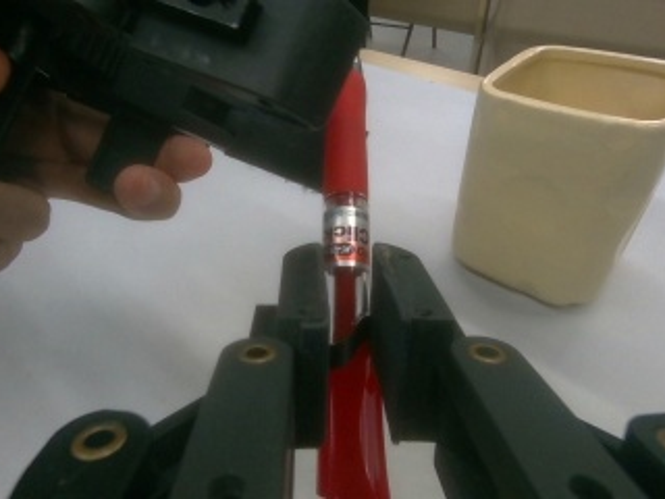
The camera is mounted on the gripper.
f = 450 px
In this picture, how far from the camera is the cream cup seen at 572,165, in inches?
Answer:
8.0in
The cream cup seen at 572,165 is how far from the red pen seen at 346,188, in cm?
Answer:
14.9cm
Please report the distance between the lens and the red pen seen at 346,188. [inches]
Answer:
3.8in
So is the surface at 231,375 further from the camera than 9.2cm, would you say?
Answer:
no
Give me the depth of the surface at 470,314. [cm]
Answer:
25.5cm
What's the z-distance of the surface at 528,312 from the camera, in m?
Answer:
0.256m
